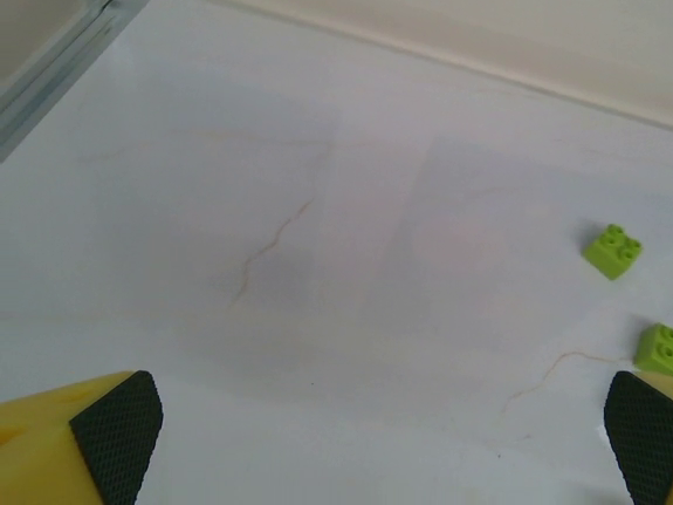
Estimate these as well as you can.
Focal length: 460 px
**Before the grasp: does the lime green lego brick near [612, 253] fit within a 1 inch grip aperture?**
no

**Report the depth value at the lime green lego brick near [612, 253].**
approximately 13.8 inches

